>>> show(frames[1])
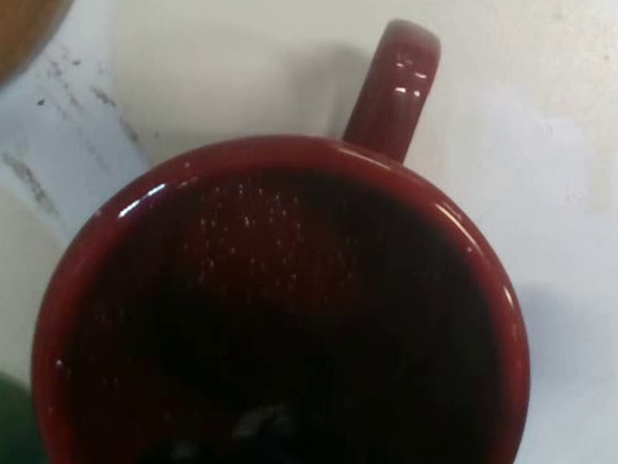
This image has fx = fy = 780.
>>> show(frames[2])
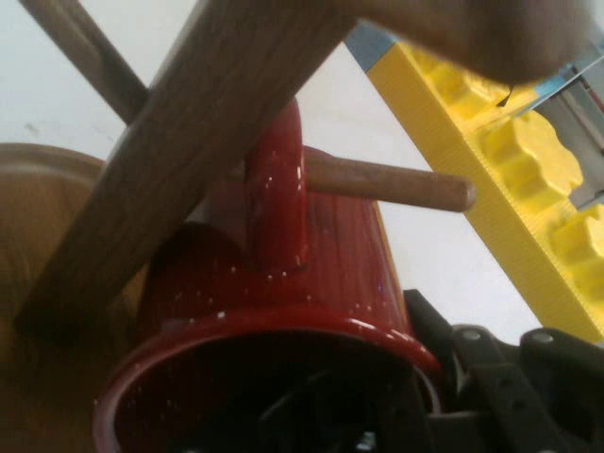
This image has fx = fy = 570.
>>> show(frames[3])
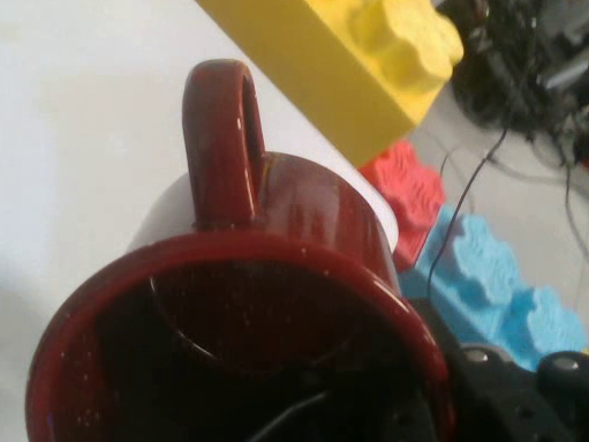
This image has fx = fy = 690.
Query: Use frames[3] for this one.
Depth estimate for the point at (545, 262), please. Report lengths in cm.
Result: Its depth is about 194.1cm.
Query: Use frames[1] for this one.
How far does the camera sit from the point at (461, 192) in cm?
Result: Estimated at 23.8cm.
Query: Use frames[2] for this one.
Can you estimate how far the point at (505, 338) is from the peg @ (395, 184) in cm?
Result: It comes to 31.0cm.
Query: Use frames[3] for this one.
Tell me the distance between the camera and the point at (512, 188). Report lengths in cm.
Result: That's 200.1cm.
